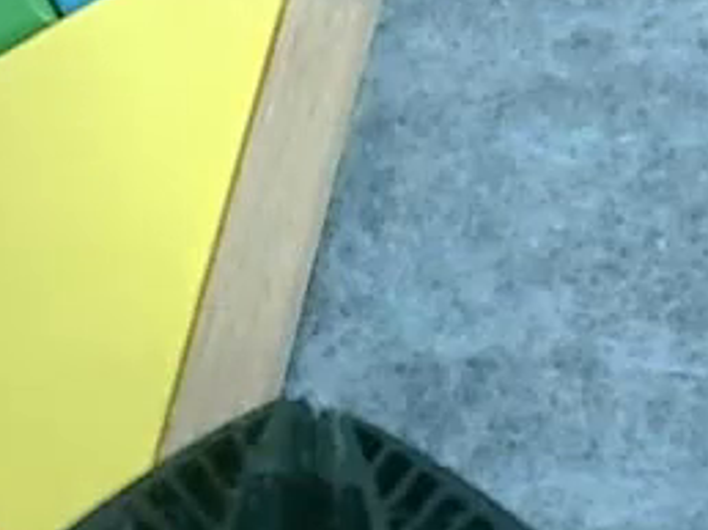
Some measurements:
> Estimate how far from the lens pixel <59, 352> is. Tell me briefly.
Close to 0.138m.
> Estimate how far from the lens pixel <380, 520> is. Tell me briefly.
Close to 0.107m.
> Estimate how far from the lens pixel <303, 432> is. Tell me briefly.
Close to 0.120m.
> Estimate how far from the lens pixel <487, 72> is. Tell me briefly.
Close to 0.147m.
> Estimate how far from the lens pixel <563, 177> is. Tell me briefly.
Close to 0.144m.
